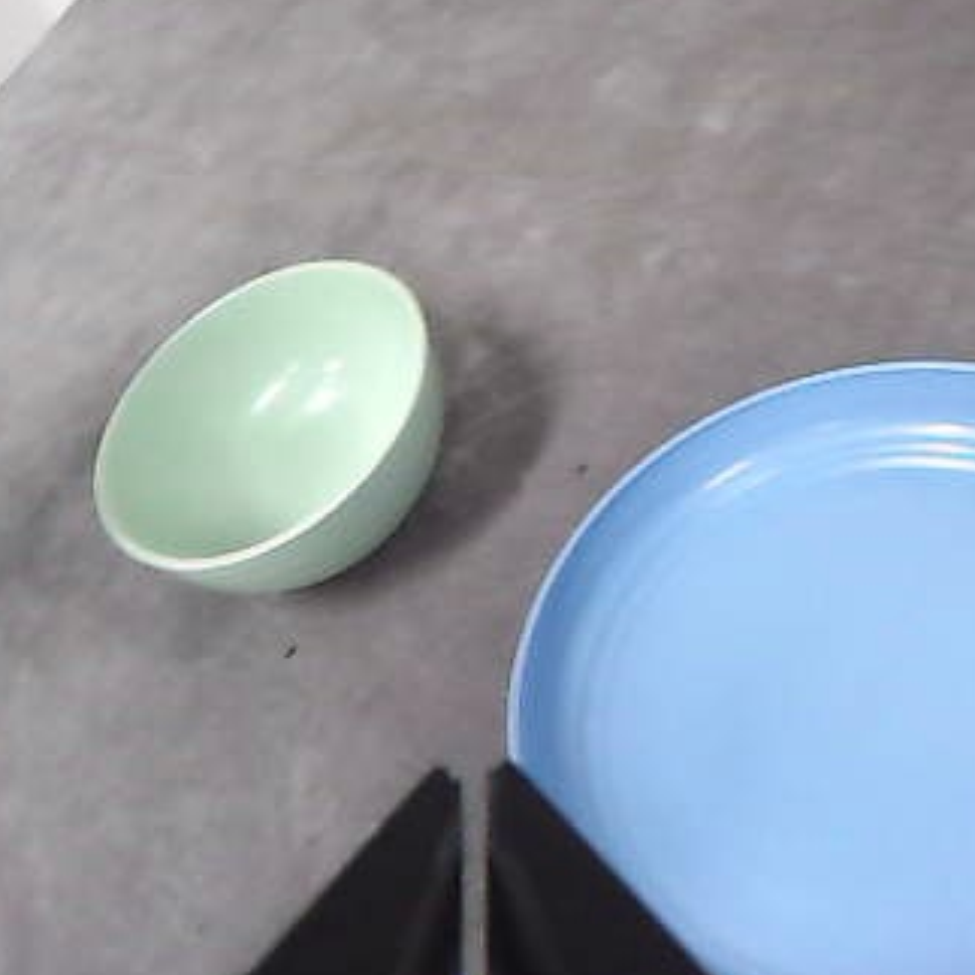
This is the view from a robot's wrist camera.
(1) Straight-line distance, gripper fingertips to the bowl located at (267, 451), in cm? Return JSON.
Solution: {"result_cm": 43.0}
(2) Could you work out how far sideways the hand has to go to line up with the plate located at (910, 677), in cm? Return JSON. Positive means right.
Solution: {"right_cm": 12.0}
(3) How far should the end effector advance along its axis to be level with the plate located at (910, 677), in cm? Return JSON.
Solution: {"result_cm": 22.2}
